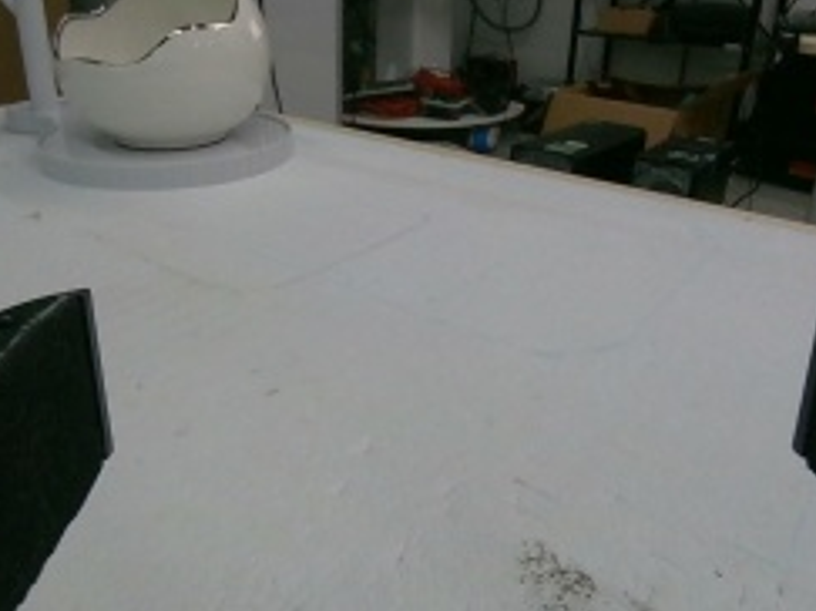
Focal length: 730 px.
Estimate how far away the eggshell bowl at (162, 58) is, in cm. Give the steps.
Real size ≈ 12.0 cm
Edge pixels: (58, 57), (266, 57)
Size in pixels = 266 − 58 = 208 px
Depth = focal length × real size / size in pixels = 730 × 12.0 / 208 = 42.1 cm
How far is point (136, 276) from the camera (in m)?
0.316
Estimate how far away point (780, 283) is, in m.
0.307
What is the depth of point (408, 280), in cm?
31.0
